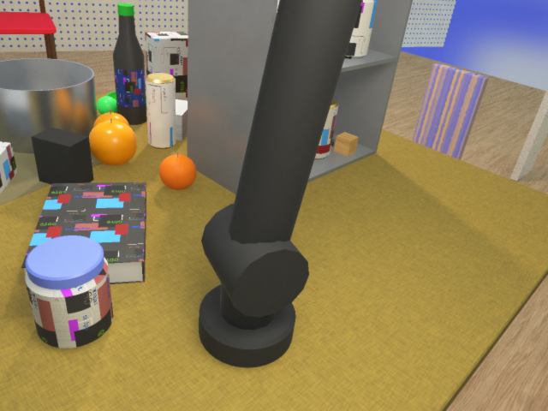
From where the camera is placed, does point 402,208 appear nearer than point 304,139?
No

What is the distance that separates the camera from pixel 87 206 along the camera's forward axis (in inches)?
25.10

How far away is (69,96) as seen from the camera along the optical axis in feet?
2.64

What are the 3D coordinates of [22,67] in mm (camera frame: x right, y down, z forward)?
(-495, -272, 911)

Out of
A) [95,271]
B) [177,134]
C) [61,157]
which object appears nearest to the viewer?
[95,271]

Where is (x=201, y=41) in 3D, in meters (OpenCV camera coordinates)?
(-0.111, -0.252, 0.711)

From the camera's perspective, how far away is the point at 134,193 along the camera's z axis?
679mm

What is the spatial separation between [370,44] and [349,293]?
53.5cm

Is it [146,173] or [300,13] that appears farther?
[146,173]

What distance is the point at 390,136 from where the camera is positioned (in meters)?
1.07

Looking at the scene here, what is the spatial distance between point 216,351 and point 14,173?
0.50 meters

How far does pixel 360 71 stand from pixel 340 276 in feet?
1.62

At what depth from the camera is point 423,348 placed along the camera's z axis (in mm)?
524

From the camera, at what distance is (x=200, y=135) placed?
78.9 cm

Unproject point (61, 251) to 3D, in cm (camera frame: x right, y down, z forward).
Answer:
(-21.0, 4.5, 45.7)

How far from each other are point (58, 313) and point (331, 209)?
0.45m

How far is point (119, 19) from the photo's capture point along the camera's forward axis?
2.897 feet

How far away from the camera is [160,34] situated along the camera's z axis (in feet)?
3.44

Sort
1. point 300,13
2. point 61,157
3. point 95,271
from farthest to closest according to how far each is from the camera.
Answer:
1. point 61,157
2. point 95,271
3. point 300,13

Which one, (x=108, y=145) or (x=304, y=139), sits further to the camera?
(x=108, y=145)

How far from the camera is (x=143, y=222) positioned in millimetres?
620

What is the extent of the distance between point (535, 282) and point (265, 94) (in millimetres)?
509

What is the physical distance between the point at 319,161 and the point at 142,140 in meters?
0.35
